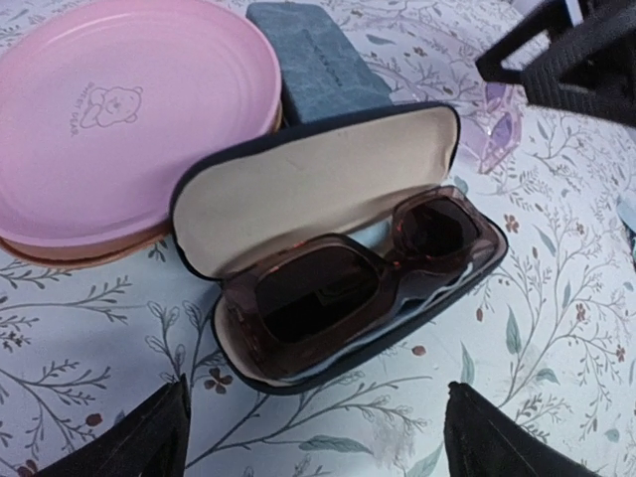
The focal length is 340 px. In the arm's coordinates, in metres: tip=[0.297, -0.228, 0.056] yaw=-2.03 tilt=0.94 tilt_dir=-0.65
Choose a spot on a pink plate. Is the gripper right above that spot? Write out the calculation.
Pink plate: at (124, 89)
Spot straight below the gripper: (287, 401)
Gap right in the image ~ -0.112 m
Gap up in the image ~ 0.160 m
Image right, in the arm's axes = (cos(yaw), sin(yaw)) = (cos(-2.03), sin(-2.03)) = (-0.443, -0.896)
Image up, in the arm's axes = (-sin(yaw), cos(yaw)) = (0.896, -0.443)
Move = gap right * image right + gap up * image up = -0.112 * (-0.443, -0.896) + 0.160 * (0.896, -0.443) = (0.193, 0.029) m
Target = tip + move = (0.297, -0.228) + (0.193, 0.029) = (0.490, -0.199) m
Length of the move = sqrt(0.193**2 + 0.029**2) = 0.195 m
Lined up (within 0.02 m)? 0.195 >= 0.02, so no
